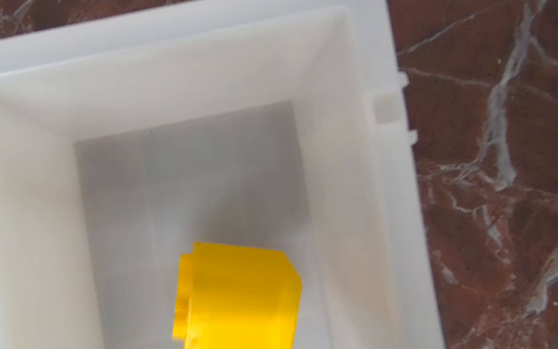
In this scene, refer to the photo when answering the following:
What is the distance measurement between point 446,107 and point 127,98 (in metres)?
0.14

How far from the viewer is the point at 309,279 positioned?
0.18 meters

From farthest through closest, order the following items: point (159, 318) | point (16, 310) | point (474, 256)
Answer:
1. point (474, 256)
2. point (159, 318)
3. point (16, 310)

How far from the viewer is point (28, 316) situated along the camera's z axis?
0.10m

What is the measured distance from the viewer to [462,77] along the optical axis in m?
0.20

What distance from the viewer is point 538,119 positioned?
0.668 ft

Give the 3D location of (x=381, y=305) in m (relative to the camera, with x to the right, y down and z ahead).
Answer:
(0.027, 0.034, 0.117)

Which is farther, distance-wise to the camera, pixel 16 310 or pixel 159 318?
pixel 159 318

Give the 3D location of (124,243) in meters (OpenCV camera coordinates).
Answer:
(-0.069, 0.029, 0.169)

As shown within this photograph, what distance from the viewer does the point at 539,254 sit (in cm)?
19.8

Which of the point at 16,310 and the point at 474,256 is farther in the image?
the point at 474,256

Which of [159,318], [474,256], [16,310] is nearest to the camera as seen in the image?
[16,310]

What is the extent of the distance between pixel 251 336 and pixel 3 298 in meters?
0.07

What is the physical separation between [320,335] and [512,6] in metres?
0.16

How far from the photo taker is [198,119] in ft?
0.59

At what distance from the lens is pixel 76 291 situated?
14.3cm

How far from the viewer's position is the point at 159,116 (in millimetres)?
164

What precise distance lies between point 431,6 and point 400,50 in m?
0.02

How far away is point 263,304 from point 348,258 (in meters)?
0.03

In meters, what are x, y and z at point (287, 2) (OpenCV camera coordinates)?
(0.001, -0.041, 0.111)

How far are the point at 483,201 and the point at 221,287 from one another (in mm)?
128

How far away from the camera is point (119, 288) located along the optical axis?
16.7cm

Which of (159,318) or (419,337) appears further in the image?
(159,318)
